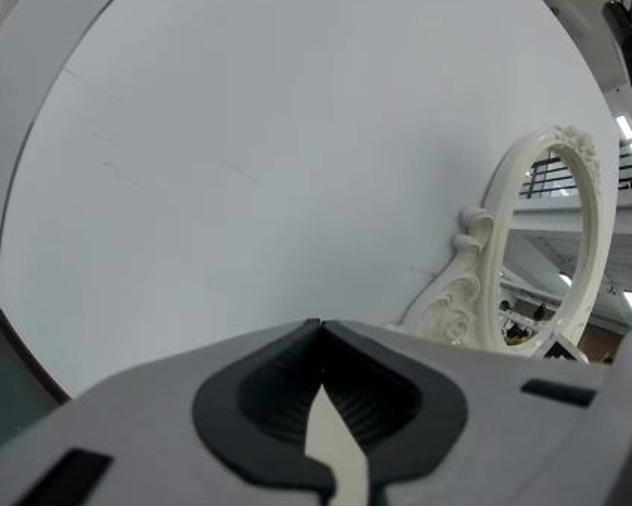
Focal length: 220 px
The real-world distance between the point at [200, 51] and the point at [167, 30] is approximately 15 cm.
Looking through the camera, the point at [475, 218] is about 39 cm away.
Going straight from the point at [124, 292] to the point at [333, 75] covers 66 cm.
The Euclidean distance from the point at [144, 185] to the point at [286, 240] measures 32 cm.
